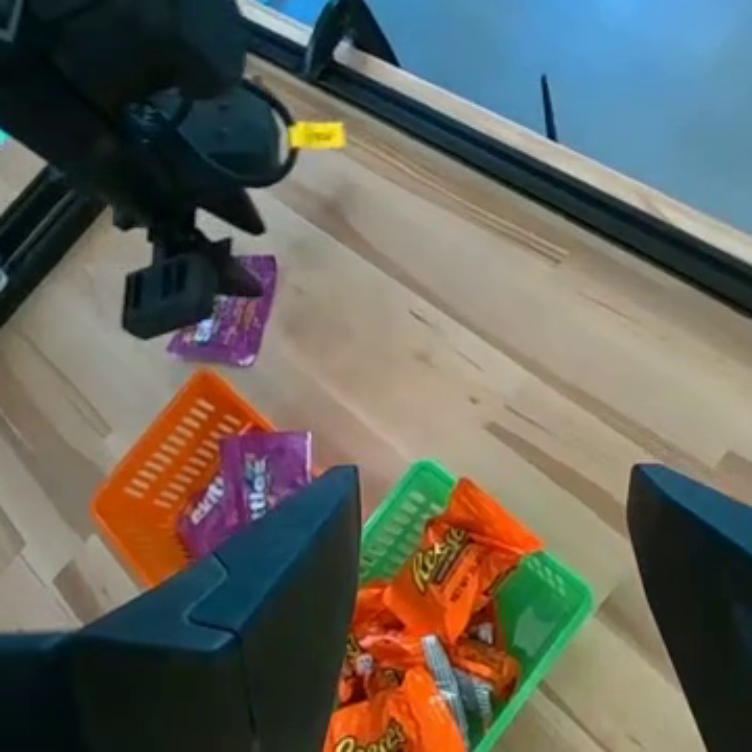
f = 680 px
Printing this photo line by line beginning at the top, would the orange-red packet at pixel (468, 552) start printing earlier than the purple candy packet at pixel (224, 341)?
No
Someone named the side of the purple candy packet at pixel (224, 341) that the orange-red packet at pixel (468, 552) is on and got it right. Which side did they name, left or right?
Right
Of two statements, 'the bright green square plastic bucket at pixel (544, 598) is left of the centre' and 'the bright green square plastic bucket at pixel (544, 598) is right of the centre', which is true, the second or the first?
The second
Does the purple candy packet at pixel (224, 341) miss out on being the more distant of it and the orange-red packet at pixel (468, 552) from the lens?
No
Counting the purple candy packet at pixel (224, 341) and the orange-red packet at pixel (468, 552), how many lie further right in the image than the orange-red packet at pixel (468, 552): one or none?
None
